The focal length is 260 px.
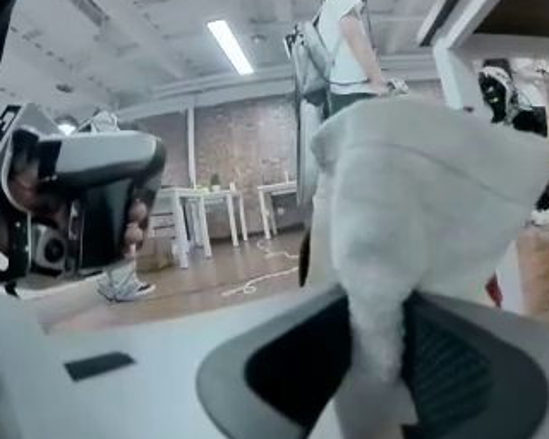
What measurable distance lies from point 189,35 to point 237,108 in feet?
5.029

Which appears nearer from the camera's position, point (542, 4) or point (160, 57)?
point (542, 4)

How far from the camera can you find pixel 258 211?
15.202 ft

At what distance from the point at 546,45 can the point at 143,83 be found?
5.527 m

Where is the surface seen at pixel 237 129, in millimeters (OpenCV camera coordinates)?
(-714, -1554, 4643)

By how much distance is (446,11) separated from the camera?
275 mm

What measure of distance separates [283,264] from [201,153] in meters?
3.231

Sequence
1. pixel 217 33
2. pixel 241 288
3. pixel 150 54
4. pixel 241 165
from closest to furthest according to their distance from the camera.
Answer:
pixel 241 288 < pixel 217 33 < pixel 150 54 < pixel 241 165

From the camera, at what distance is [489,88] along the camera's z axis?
116.4cm

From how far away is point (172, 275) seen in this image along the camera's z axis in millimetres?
2595

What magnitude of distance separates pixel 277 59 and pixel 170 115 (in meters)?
2.245

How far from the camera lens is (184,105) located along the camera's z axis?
4769 millimetres

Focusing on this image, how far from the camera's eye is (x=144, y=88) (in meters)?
4.510

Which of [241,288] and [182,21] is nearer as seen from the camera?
[241,288]

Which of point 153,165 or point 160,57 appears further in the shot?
point 160,57

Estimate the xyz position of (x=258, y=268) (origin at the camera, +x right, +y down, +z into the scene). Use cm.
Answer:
(-14.1, 40.8, 232.9)

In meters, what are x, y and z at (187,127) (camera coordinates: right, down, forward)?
(-1.639, -1.568, 4.754)

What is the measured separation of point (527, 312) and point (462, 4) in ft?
2.717

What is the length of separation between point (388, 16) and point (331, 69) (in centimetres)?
329.1

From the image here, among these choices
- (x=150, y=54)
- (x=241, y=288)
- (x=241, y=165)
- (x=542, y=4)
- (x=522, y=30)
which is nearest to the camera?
(x=542, y=4)

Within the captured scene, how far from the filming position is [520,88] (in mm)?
995

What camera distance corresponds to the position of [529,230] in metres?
1.134

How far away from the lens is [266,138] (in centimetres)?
456.0
